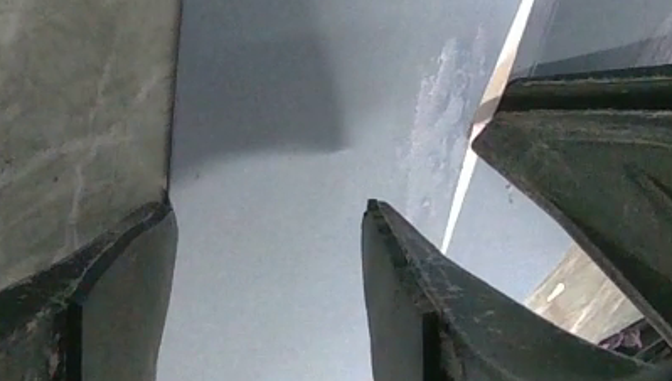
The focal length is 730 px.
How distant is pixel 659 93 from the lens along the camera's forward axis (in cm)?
17.7

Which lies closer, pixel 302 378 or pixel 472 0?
pixel 472 0

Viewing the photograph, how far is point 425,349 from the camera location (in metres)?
0.082

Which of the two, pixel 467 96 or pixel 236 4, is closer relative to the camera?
pixel 236 4

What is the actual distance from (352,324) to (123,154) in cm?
10.9

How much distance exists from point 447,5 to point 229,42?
5.6cm

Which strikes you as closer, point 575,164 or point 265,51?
point 265,51

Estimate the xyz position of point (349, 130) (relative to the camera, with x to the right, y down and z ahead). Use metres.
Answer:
(0.003, -0.014, 0.170)

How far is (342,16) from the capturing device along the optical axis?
5.81 inches

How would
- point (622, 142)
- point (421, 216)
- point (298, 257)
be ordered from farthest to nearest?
point (421, 216) → point (298, 257) → point (622, 142)

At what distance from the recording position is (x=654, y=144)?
16.2 centimetres

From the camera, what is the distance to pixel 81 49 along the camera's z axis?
11.7 centimetres

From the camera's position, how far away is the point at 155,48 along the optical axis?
0.126 m

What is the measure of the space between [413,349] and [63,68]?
73 millimetres

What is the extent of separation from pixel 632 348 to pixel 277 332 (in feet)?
0.969

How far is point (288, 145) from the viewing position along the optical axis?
0.526 ft

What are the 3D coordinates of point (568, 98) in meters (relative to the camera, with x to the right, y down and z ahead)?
(0.059, -0.024, 0.187)

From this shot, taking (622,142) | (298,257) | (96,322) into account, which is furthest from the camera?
(298,257)

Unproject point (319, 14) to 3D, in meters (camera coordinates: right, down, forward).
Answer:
(-0.003, -0.035, 0.144)

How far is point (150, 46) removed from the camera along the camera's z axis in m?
0.125

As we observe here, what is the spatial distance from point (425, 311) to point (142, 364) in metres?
0.061

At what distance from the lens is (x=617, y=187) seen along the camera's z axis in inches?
6.82

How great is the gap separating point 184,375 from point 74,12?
107 mm
